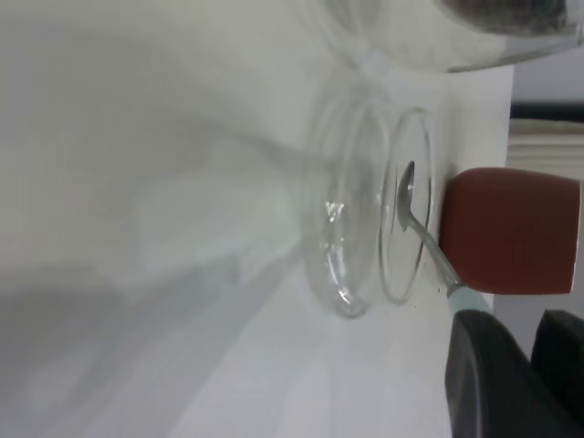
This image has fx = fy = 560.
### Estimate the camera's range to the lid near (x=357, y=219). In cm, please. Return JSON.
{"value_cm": 22.9}

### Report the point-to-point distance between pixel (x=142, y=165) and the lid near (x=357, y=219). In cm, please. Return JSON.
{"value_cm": 13.2}

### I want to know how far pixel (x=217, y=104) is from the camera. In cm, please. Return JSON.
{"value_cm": 13.0}

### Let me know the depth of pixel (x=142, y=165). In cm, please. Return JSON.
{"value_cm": 10.8}

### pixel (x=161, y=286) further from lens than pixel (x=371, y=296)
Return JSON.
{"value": false}

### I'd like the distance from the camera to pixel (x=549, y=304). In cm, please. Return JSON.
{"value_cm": 155.6}

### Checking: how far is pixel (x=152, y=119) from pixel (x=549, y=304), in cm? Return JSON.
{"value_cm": 163.3}

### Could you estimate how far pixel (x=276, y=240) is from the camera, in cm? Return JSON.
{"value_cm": 16.4}

